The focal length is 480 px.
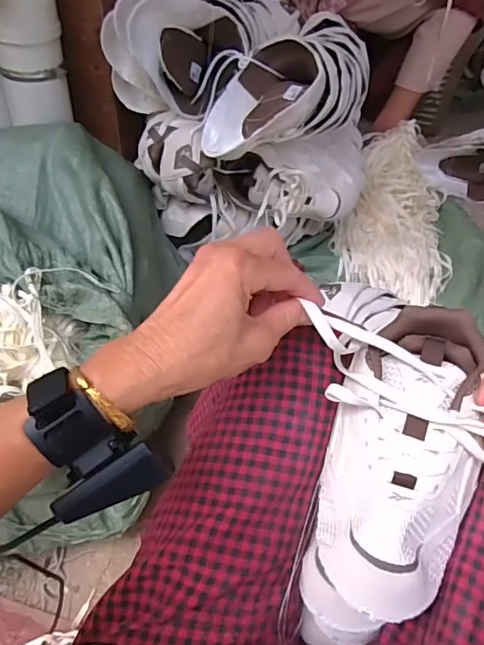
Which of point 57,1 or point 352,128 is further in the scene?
point 352,128

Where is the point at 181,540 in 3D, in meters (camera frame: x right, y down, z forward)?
(-0.042, 0.152, 0.339)

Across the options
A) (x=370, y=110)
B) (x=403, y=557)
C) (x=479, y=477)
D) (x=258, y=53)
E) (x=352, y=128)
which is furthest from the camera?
(x=370, y=110)

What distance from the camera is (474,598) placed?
12.16 inches

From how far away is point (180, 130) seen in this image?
31.25 inches

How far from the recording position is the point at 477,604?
12.09 inches

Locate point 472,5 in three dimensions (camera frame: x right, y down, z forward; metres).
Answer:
(0.517, -0.712, 1.086)

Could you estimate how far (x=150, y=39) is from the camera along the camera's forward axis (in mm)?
684

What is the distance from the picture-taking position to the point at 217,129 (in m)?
0.77

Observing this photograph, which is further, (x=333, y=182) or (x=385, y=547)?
(x=333, y=182)

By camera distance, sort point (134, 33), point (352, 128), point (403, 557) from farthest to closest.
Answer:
point (352, 128) > point (134, 33) > point (403, 557)

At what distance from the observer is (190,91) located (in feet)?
2.66

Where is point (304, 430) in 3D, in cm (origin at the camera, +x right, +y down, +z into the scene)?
(4.7, 8.1, 36.5)

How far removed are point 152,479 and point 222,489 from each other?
0.263ft

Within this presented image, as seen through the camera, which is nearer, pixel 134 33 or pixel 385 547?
pixel 385 547

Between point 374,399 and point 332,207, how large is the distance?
0.60 meters

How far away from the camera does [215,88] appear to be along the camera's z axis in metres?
0.79

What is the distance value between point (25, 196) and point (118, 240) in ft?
0.72

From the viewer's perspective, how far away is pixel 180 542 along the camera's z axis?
0.34m

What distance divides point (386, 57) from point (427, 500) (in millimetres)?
1261

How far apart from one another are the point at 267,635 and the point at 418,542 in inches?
4.81

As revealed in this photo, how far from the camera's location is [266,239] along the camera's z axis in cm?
32.0

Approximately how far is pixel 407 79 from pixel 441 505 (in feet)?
3.88
